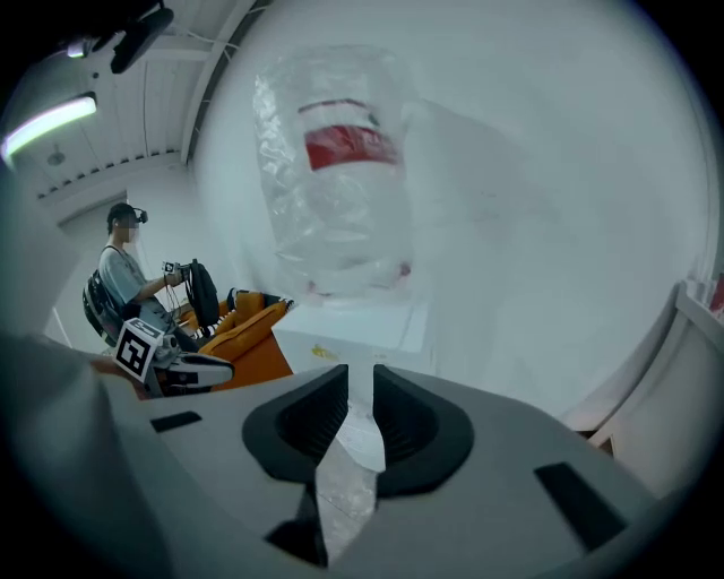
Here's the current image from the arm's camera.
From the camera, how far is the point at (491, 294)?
approx. 384 millimeters
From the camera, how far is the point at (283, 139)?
approx. 189 millimeters
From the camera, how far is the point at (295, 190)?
approx. 217 millimeters
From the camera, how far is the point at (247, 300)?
approx. 1145 millimeters
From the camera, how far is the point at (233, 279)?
approx. 1589 millimeters
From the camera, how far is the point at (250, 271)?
approx. 1231 millimeters
